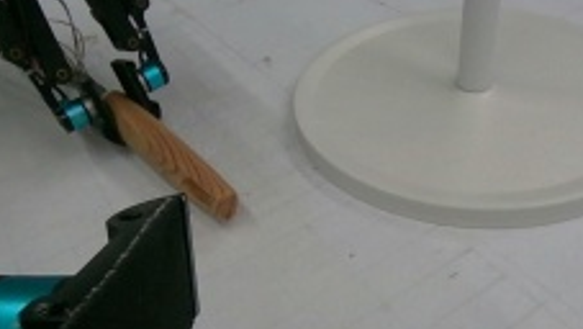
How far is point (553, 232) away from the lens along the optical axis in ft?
0.750

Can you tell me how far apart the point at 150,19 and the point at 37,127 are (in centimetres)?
15.5

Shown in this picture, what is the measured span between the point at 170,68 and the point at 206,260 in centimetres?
19.7

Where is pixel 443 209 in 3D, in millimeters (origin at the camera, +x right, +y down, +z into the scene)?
(67, 20, 240)

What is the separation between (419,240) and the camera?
239 millimetres

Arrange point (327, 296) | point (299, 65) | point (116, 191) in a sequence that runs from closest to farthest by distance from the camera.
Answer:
point (327, 296)
point (116, 191)
point (299, 65)

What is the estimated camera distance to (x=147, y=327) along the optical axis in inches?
3.34

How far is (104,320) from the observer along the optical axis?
7.3 cm

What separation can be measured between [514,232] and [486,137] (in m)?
0.059

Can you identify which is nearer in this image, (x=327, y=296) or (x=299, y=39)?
(x=327, y=296)

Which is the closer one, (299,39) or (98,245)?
(98,245)

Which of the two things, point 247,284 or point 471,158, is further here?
point 471,158

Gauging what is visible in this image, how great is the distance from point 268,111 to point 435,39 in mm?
121

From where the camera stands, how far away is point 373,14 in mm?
435

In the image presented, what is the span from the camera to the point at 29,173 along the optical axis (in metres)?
0.326

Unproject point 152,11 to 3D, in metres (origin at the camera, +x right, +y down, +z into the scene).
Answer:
(-0.115, -0.128, 0.492)

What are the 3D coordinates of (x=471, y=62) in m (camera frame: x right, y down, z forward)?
(0.098, -0.055, 0.299)

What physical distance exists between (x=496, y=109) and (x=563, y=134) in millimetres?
39

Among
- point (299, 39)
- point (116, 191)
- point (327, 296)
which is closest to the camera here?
point (327, 296)

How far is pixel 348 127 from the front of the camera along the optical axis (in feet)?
0.980

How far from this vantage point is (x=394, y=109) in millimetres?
305

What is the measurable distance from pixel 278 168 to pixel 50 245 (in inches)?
4.58

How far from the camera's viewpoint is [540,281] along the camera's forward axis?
0.688 feet
